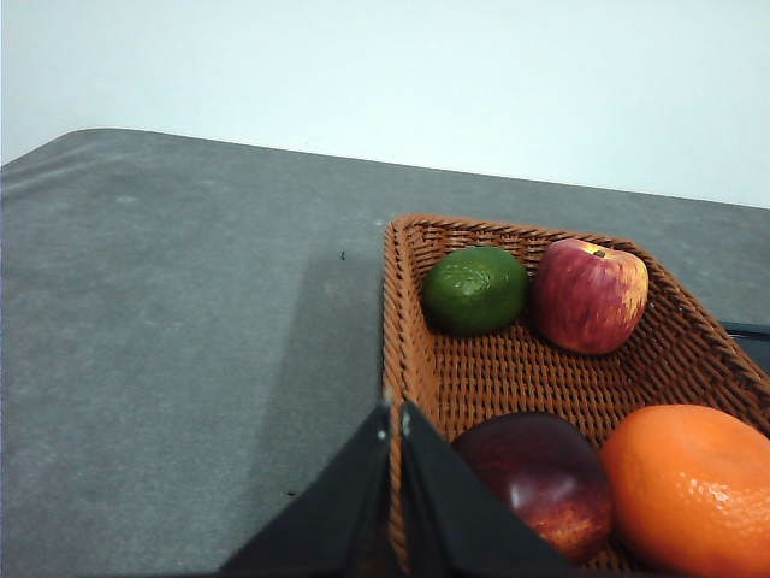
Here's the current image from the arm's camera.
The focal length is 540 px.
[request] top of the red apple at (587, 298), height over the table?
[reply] Its top is 8.1cm up.
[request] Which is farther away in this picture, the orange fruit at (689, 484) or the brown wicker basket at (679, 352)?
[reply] The brown wicker basket, by depth.
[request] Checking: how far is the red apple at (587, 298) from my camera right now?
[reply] The depth is 33.6cm.
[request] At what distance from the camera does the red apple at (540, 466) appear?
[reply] Maybe 20.2cm.
